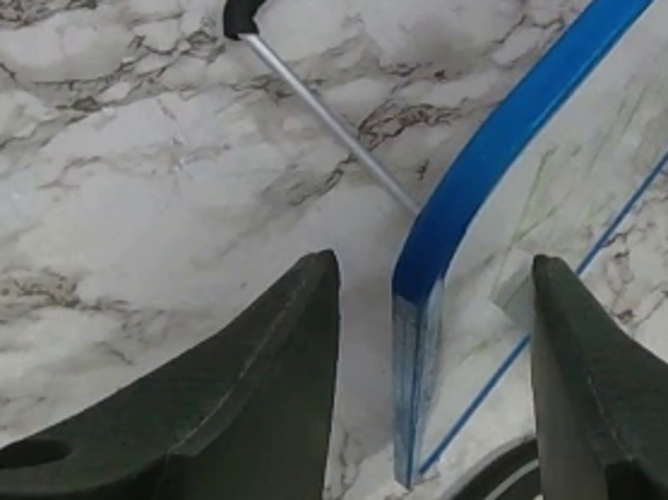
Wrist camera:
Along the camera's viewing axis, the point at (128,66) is 0.309 m out.
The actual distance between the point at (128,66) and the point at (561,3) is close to 0.163 m.
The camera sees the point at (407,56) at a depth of 0.334 m.
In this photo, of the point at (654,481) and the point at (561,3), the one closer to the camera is the point at (654,481).
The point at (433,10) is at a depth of 0.338 m.
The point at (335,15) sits 0.328 m from the camera.
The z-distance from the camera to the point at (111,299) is 0.302 m.
